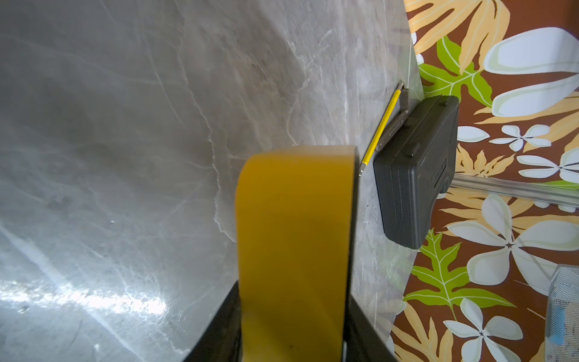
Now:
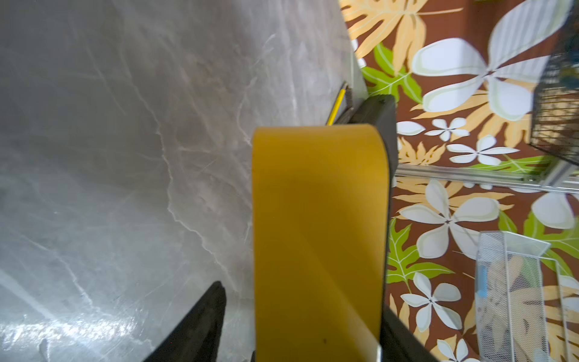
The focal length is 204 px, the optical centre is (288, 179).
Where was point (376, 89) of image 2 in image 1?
[433, 89]
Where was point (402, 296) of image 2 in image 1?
[444, 322]
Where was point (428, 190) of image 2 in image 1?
[485, 206]
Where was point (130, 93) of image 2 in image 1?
[186, 98]
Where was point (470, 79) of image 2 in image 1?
[565, 78]
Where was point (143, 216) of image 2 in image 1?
[191, 226]
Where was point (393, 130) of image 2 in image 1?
[453, 138]
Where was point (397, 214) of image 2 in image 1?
[444, 230]
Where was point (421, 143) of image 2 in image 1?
[482, 151]
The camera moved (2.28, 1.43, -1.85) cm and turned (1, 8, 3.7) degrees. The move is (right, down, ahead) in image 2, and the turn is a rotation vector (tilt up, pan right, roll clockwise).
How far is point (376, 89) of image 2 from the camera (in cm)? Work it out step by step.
Same point in image 1: (433, 89)
Lens distortion: small, but non-square pixels can throw off triangulation
Depth by eye ≈ 52.7 cm
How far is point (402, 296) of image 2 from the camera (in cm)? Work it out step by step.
Same point in image 1: (444, 322)
Lens distortion: small, but non-square pixels can throw off triangulation
Depth by eye ≈ 63.2 cm
